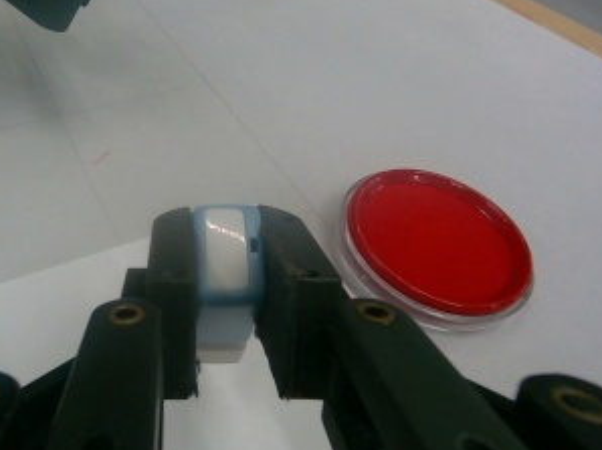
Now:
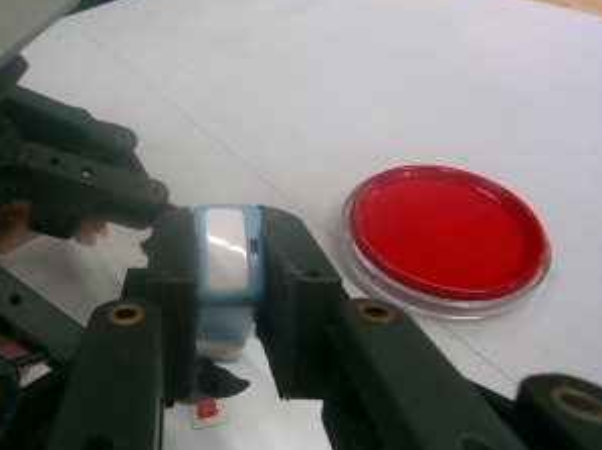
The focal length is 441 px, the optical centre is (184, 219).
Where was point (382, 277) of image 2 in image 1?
[376, 278]
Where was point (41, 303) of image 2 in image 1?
moved
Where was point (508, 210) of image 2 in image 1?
[501, 233]
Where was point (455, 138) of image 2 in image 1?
[460, 152]
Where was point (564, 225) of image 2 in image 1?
[548, 257]
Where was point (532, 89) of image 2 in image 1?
[539, 120]
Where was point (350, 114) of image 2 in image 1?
[363, 105]
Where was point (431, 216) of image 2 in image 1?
[429, 224]
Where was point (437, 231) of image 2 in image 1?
[433, 240]
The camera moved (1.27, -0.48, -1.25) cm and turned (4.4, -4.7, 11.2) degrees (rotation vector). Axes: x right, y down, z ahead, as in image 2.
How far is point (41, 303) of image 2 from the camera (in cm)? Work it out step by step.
In image 1: it moved, so can't triangulate
Estimated depth ≈ 11.5 cm
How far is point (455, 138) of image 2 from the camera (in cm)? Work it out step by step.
In image 1: (460, 152)
Lens distortion: small
With the camera's turn undone = (460, 152) rotated by (-4.4, 4.7, -11.2) degrees = (492, 125)
Disparity in x = 492 − 455 = 37 px
Pixels from centre = 492 − 184 = 308 px
Depth = (focal length × move right − pixels from centre × move ahead) ÷ disparity = (441 × 1.27 − 308 × (-1.25)) ÷ 37 = (560.07 − (-385)) ÷ 37 = 945.07 ÷ 37 = 25.5 cm
